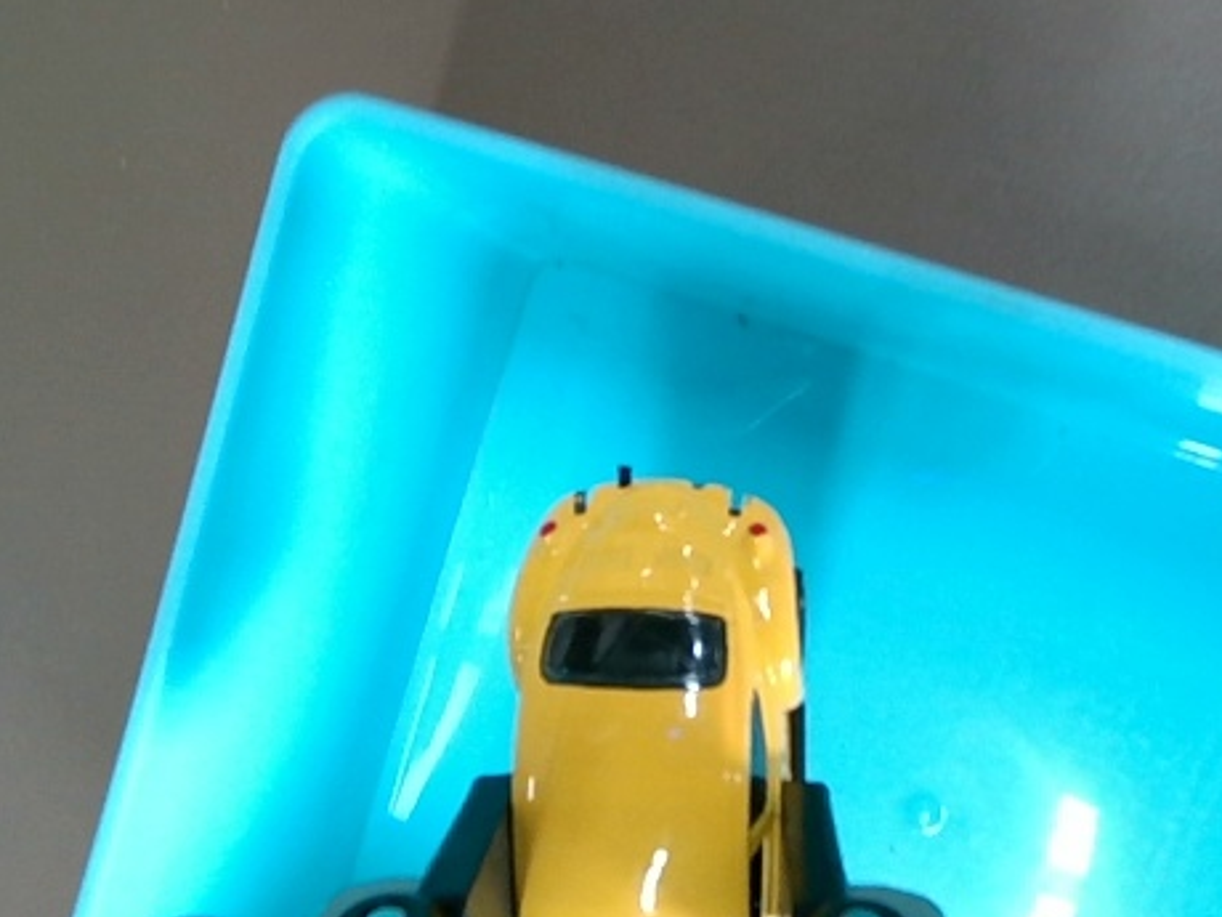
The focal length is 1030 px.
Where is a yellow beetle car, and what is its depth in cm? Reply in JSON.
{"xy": [654, 610], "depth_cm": 14.4}
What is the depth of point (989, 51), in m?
0.259
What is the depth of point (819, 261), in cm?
19.5
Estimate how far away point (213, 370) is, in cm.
31.0
